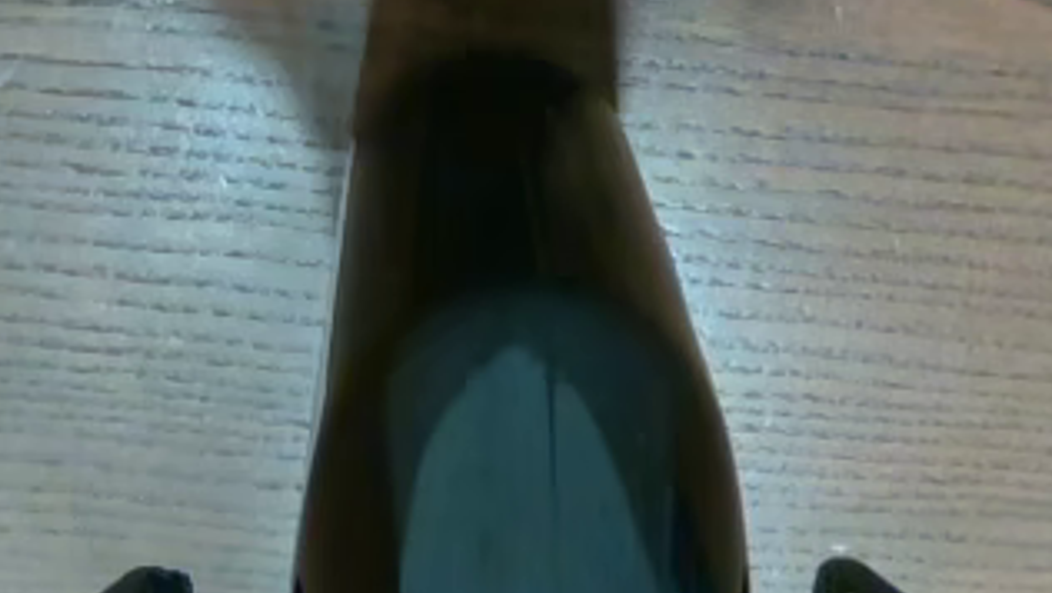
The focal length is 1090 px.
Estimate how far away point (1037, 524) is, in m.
0.17
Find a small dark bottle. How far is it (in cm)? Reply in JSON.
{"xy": [521, 551], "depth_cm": 6.7}
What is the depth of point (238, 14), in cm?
12.3
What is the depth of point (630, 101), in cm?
13.0
